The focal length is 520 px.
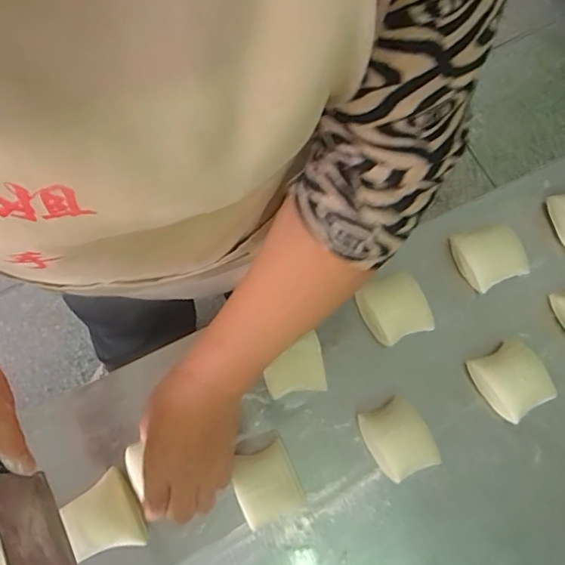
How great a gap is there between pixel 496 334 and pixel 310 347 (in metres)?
0.206

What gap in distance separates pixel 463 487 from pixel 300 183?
1.191ft

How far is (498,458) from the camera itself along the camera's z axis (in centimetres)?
52.8

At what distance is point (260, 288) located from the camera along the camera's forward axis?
38.0cm

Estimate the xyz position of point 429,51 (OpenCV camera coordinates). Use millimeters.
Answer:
(65, -102, 229)

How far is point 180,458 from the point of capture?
1.423 feet

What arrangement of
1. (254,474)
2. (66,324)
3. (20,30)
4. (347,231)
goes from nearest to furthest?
(20,30), (347,231), (254,474), (66,324)

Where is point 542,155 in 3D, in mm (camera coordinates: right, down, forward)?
(705, -343, 1401)

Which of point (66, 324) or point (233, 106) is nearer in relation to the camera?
point (233, 106)

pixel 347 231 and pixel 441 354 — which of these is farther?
pixel 441 354

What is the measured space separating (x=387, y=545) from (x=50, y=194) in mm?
467

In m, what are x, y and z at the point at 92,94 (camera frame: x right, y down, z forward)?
(-0.058, -0.057, 0.157)

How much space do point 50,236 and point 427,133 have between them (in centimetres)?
19.4

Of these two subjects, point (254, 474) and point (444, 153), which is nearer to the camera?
point (444, 153)

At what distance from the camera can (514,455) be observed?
1.735 ft

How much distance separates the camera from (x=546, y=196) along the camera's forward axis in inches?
23.34

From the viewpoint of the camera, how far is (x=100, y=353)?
111.3 cm

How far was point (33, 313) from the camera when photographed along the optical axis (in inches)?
51.18

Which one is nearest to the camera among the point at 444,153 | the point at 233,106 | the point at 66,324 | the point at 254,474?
the point at 233,106

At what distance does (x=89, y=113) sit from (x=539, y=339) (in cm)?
52.7

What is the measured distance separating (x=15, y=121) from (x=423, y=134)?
0.652ft

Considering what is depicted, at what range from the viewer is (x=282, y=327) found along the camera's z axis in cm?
38.2

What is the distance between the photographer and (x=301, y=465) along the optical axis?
0.520 m
